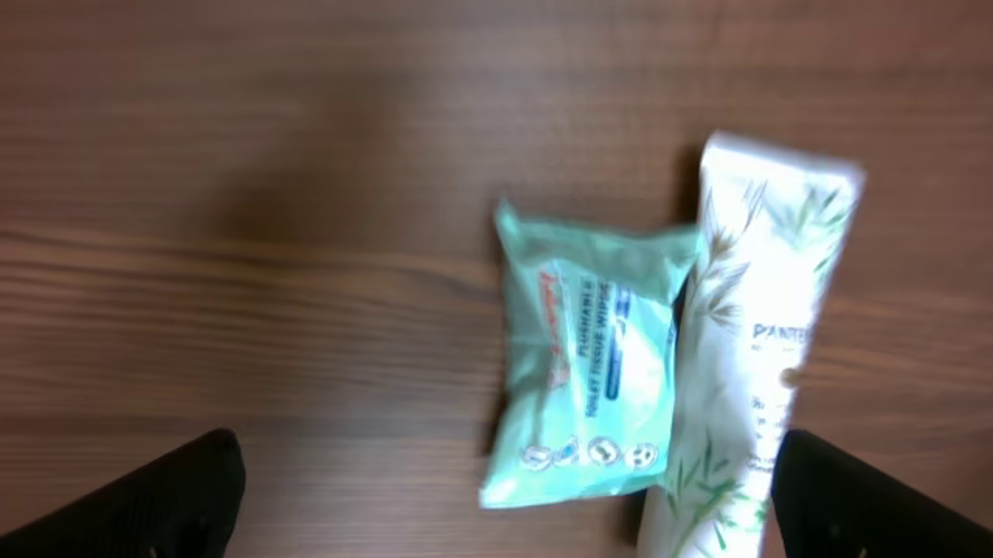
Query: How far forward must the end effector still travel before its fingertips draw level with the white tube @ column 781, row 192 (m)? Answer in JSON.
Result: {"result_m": 0.120}
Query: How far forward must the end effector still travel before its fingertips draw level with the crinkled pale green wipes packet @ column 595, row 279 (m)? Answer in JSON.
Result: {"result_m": 0.091}
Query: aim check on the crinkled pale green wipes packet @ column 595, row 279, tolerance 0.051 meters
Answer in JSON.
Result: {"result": true}
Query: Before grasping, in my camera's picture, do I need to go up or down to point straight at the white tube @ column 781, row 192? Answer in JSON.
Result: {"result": "up"}
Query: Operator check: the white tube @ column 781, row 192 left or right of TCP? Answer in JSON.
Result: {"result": "right"}
